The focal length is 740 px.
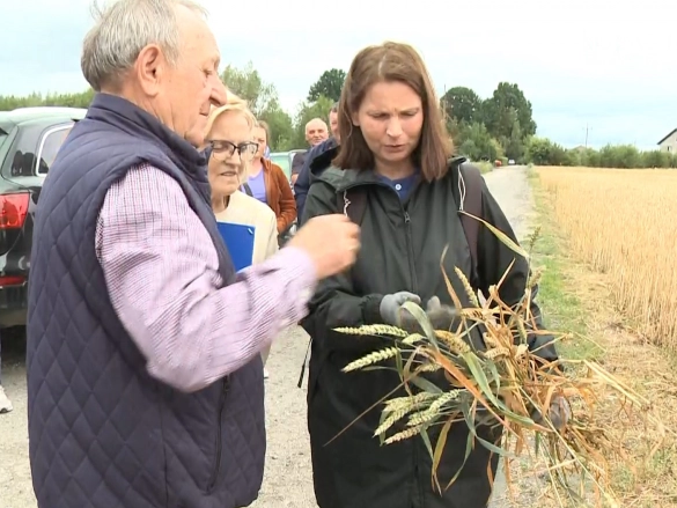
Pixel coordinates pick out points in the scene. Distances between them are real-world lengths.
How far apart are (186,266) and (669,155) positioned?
8755 cm

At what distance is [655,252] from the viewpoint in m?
8.43

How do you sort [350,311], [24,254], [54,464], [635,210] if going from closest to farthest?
[54,464]
[350,311]
[24,254]
[635,210]

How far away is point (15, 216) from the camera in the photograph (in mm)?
4748

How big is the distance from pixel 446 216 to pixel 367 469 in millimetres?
731

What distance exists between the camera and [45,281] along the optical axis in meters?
1.39

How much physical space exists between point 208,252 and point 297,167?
731 centimetres

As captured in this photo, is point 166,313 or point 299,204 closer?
point 166,313

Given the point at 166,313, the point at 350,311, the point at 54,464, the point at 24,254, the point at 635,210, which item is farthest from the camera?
the point at 635,210

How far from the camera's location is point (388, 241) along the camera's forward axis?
2008 mm

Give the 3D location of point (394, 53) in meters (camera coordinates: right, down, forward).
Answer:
(0.15, -0.56, 2.06)

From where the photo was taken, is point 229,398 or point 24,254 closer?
point 229,398

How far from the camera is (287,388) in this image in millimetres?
5092

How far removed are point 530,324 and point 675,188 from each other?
27.0 metres

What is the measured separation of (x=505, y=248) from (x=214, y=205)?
143 centimetres

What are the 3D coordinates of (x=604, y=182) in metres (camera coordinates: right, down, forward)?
(11.57, -3.12, 32.46)

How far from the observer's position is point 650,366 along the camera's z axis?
17.0 feet

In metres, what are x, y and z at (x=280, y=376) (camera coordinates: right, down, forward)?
(-0.42, 0.89, 5.34)

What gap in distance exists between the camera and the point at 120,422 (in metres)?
1.37

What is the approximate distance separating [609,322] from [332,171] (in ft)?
17.4

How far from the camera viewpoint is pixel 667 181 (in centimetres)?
3432

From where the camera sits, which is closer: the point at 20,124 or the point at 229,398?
the point at 229,398

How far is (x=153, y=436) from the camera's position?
1.38 meters
